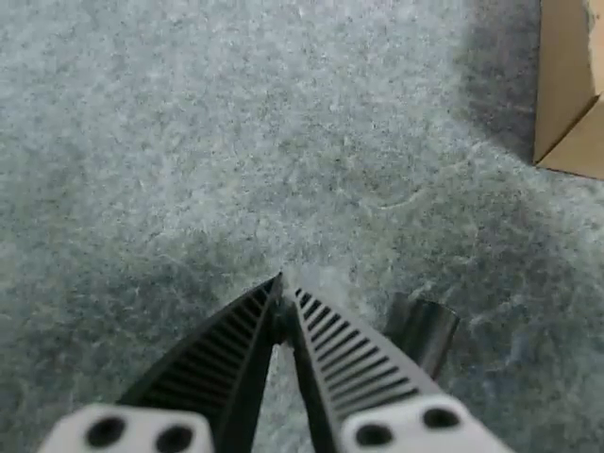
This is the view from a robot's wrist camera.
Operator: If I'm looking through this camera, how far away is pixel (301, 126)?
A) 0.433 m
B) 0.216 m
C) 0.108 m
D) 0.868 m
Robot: B) 0.216 m
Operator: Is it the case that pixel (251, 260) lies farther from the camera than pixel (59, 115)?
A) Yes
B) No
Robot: B) No
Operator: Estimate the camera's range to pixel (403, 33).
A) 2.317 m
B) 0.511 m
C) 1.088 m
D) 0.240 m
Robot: D) 0.240 m
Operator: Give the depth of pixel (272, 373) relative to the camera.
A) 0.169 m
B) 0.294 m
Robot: A) 0.169 m
